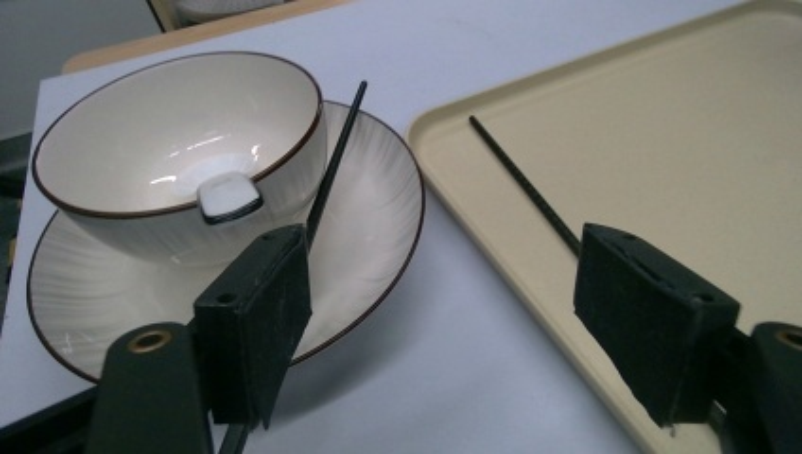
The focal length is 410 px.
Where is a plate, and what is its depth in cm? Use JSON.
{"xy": [373, 201], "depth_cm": 22.2}
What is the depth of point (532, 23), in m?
0.37
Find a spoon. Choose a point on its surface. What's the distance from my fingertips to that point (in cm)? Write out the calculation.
Where the fingertips would meet: at (438, 250), depth ≈ 11.2 cm
Spoon: at (229, 197), depth ≈ 11.9 cm
Forward = object depth - fingertip depth = 11.9 - 11.2 = 0.7 cm
Right of the fingertips ≈ -6.0 cm
Down from the fingertips ≈ -1.5 cm
Straight-line distance = √(forward² + right² + down²) = √(0.7² + (-6.0)² + (-1.5)²) = 6.2 cm
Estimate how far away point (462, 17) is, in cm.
38.0
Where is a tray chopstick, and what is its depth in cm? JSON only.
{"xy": [521, 178], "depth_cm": 23.4}
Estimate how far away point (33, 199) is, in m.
0.25
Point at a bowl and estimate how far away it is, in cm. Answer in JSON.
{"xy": [178, 142], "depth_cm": 21.1}
